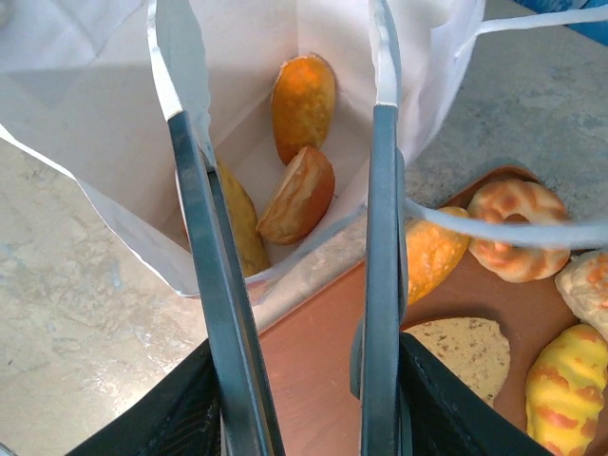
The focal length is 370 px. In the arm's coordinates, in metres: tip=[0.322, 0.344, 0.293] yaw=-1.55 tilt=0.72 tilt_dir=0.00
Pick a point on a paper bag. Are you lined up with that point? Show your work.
Paper bag: at (96, 142)
Spot straight below the gripper: (307, 324)
Gap right in the picture ≈ -0.115 m
Gap up in the picture ≈ 0.100 m
Picture right, in the arm's axes = (cos(yaw), sin(yaw)) = (cos(-1.55), sin(-1.55)) = (0.021, -1.000)
Picture up, in the arm's axes = (-sin(yaw), cos(yaw)) = (1.000, 0.021)
Move = gap right × picture right + gap up × picture up = -0.115 × (0.021, -1.000) + 0.100 × (1.000, 0.021) = (0.098, 0.117) m
New position = tip + move = (0.322, 0.344) + (0.098, 0.117) = (0.420, 0.461) m
Distance to move = √(0.098² + 0.117²) = 0.153 m
Lined up (within 0.02 m)? 0.153 ≥ 0.02, so no
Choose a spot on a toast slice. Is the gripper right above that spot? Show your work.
Toast slice: at (465, 347)
Spot straight below the gripper: (307, 324)
Gap right in the picture ≈ 0.145 m
Gap up in the picture ≈ -0.021 m
Picture right, in the arm's axes = (cos(yaw), sin(yaw)) = (cos(-1.55), sin(-1.55)) = (0.021, -1.000)
Picture up, in the arm's axes = (-sin(yaw), cos(yaw)) = (1.000, 0.021)
Move = gap right × picture right + gap up × picture up = 0.145 × (0.021, -1.000) + (-0.021) × (1.000, 0.021) = (-0.018, -0.145) m
New position = tip + move = (0.322, 0.344) + (-0.018, -0.145) = (0.304, 0.199) m
Distance to move = √((-0.018)² + (-0.145)²) = 0.146 m
Lined up (within 0.02 m)? 0.146 ≥ 0.02, so no
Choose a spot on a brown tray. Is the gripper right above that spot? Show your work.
Brown tray: at (313, 352)
Spot straight below the gripper: (307, 324)
Gap right in the picture ≈ 0.005 m
Gap up in the picture ≈ -0.027 m
Picture right, in the arm's axes = (cos(yaw), sin(yaw)) = (cos(-1.55), sin(-1.55)) = (0.021, -1.000)
Picture up, in the arm's axes = (-sin(yaw), cos(yaw)) = (1.000, 0.021)
Move = gap right × picture right + gap up × picture up = 0.005 × (0.021, -1.000) + (-0.027) × (1.000, 0.021) = (-0.027, -0.006) m
New position = tip + move = (0.322, 0.344) + (-0.027, -0.006) = (0.295, 0.338) m
Distance to move = √((-0.027)² + (-0.006)²) = 0.028 m
Lined up (within 0.02 m)? 0.028 ≥ 0.02, so no
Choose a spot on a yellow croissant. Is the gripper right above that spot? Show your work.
Yellow croissant: at (565, 381)
Spot straight below the gripper: (307, 324)
Gap right in the picture ≈ 0.224 m
Gap up in the picture ≈ -0.050 m
Picture right, in the arm's axes = (cos(yaw), sin(yaw)) = (cos(-1.55), sin(-1.55)) = (0.021, -1.000)
Picture up, in the arm's axes = (-sin(yaw), cos(yaw)) = (1.000, 0.021)
Move = gap right × picture right + gap up × picture up = 0.224 × (0.021, -1.000) + (-0.050) × (1.000, 0.021) = (-0.045, -0.225) m
New position = tip + move = (0.322, 0.344) + (-0.045, -0.225) = (0.277, 0.119) m
Distance to move = √((-0.045)² + (-0.225)²) = 0.229 m
Lined up (within 0.02 m)? 0.229 ≥ 0.02, so no
